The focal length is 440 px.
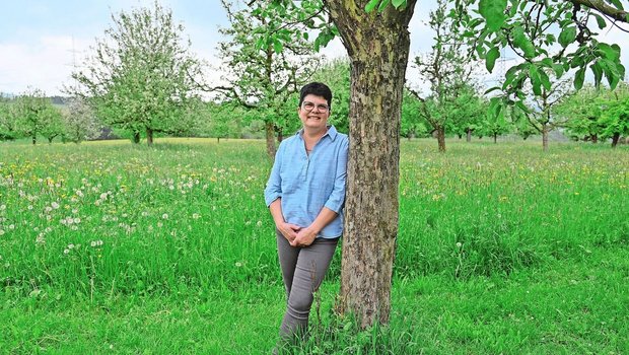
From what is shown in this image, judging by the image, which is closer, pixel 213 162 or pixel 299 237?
pixel 299 237

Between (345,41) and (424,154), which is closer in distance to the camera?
(345,41)

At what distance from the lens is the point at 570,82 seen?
29.0m

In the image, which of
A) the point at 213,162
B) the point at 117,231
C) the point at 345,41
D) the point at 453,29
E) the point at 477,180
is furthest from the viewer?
the point at 213,162

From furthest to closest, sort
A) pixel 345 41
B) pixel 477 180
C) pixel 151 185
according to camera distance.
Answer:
pixel 477 180 > pixel 151 185 > pixel 345 41

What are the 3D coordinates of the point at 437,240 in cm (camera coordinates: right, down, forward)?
(177, 91, 634)

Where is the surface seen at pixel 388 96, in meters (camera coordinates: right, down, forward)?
(0.51, -0.56, 3.07)

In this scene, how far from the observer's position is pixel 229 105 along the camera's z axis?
62.8ft

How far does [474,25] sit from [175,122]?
28335 mm

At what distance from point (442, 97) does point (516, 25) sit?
25411 millimetres

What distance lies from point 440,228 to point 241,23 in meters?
14.5

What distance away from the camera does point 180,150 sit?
22.6 meters

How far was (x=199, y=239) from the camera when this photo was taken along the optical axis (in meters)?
6.04

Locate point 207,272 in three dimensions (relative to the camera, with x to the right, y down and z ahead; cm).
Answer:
(-132, 117, 545)

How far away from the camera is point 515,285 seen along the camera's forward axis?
5574 mm

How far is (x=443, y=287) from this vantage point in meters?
5.49

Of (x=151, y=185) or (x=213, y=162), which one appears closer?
(x=151, y=185)

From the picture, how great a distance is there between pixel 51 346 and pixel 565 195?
380 inches

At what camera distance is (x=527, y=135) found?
5872 centimetres

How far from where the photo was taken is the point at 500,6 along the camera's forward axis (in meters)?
1.61

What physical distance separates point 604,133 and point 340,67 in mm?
23186

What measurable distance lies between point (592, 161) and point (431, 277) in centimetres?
1500

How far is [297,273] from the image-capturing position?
3.49 metres
